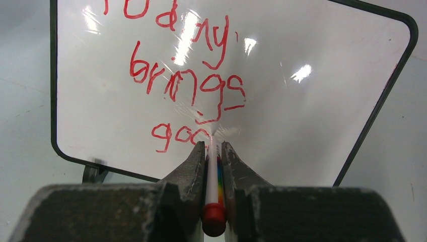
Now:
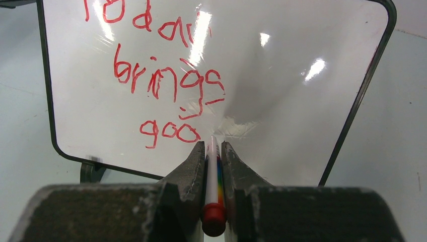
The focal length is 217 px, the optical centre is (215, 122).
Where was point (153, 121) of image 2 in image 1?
[167, 124]
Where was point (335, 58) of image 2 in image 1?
[358, 71]
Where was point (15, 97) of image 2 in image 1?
[5, 89]
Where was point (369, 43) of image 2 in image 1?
[390, 60]
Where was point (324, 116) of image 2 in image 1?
[341, 128]
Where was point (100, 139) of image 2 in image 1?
[107, 140]
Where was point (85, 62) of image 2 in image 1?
[99, 58]
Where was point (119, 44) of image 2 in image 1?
[138, 41]
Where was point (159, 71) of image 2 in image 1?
[179, 73]
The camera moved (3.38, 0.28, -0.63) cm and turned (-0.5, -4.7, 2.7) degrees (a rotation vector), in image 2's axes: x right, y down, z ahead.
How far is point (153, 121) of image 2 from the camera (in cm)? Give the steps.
In image 1: (167, 124)
Lens distortion: small
With the camera's turn undone = (167, 124) rotated by (0.5, 4.7, -2.7) degrees = (185, 124)
Parallax in x = 185 - 153 = 32 px
Pixels from centre = 185 - 215 = -30 px
Depth = (focal length · move right - pixels from centre · move ahead) / parallax = (217 · 3.38 - (-30) · (-0.63)) / 32 = (733.46 - 18.9) / 32 = 714.56 / 32 = 22.3 cm
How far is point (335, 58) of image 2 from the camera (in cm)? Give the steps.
In image 1: (358, 71)
Lens distortion: small
With the camera's turn undone = (358, 71) rotated by (0.5, 4.7, -2.7) degrees = (383, 58)
Parallax in x = 383 - 335 = 48 px
Pixels from centre = 383 - 215 = 168 px
Depth = (focal length · move right - pixels from centre · move ahead) / parallax = (217 · 3.38 - 168 · (-0.63)) / 48 = (733.46 - (-105.84)) / 48 = 839.3 / 48 = 17.5 cm
